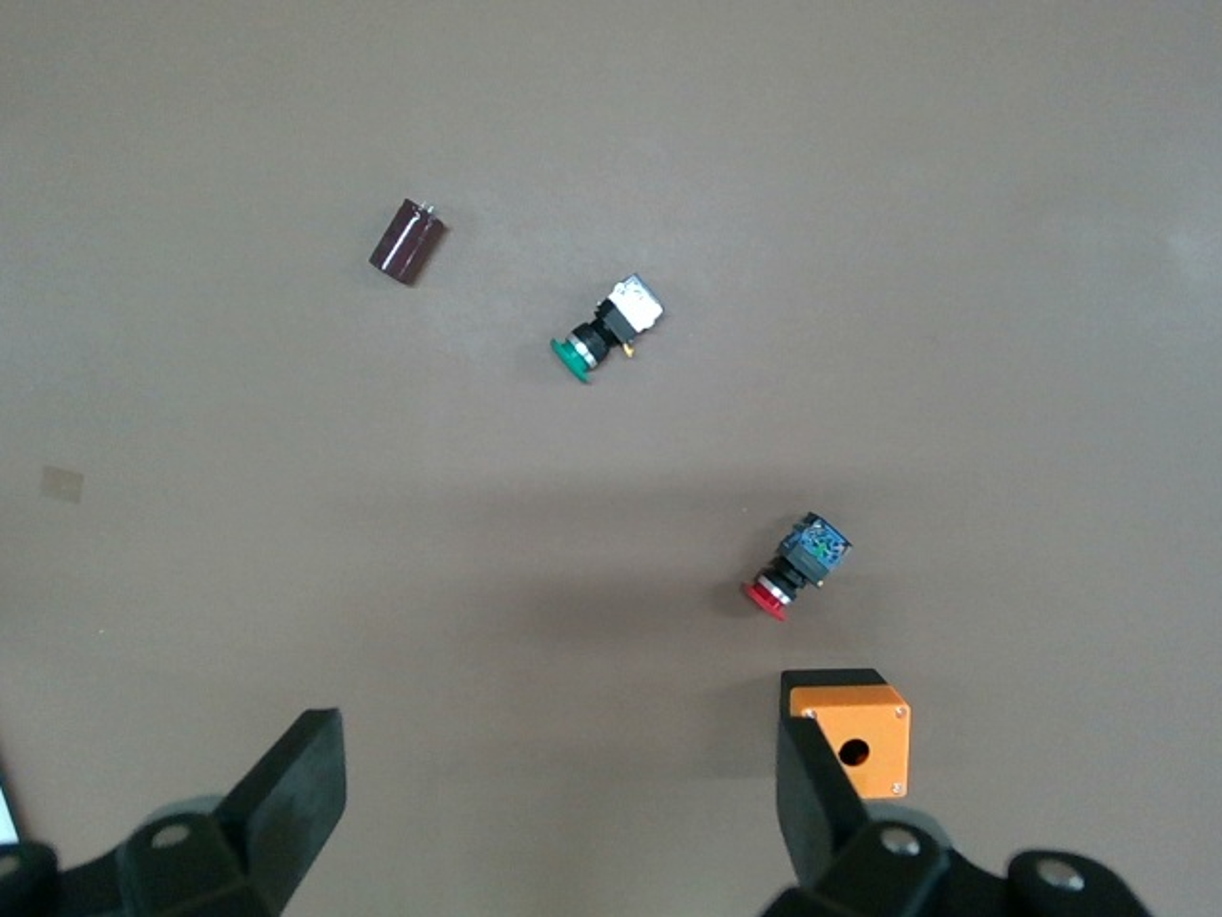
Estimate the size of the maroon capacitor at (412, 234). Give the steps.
Real size ≈ 5.5 cm
Endpoints: (389, 274), (430, 205)
Size in the image = √((430 - 389)² + (274 - 205)²) = 80 px
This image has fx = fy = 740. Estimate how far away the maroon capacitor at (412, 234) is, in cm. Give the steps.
Distance = focal length · real size / size in the image = 740 · 5.5 / 80 = 50.9 cm
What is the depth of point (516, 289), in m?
0.53
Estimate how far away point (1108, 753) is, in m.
0.59
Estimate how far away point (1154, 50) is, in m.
0.51
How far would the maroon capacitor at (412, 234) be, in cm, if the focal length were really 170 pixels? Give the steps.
Distance = focal length · real size / size in the image = 170 · 5.5 / 80 = 11.7 cm
